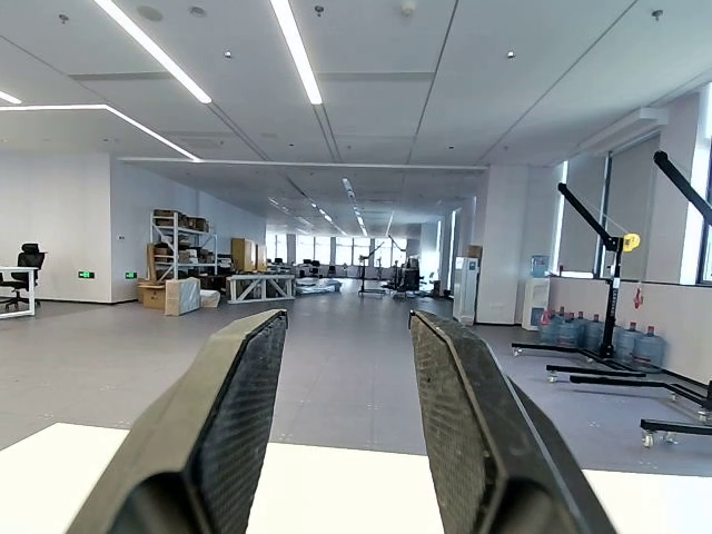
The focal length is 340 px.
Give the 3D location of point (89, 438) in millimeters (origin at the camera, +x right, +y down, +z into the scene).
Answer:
(-382, 212, 483)

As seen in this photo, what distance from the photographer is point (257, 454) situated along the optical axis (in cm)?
7.8

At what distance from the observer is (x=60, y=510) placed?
1.136ft

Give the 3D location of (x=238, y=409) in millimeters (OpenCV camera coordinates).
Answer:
(-23, 24, 68)

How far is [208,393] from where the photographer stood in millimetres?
63

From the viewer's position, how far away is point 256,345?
78mm

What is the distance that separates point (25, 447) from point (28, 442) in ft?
0.044

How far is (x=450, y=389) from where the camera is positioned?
6.9cm

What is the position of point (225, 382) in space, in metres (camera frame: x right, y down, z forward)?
(-0.025, 0.017, 0.064)

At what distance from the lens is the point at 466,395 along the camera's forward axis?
0.207 ft

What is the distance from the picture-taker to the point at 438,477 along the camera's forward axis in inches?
2.97

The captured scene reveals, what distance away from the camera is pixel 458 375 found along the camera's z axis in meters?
0.066

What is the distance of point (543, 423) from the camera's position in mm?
62

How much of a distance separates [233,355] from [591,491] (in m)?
0.070
